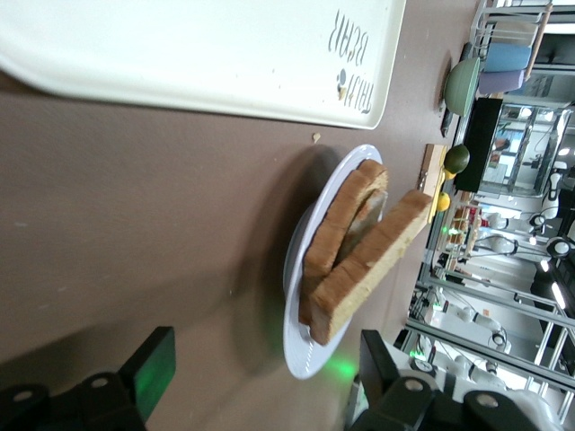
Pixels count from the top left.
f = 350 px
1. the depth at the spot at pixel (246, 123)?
Roughly 201 mm.
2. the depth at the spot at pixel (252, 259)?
Roughly 244 mm.
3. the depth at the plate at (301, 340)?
Roughly 289 mm.
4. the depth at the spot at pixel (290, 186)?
Roughly 268 mm.
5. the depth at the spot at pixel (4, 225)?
Roughly 108 mm.
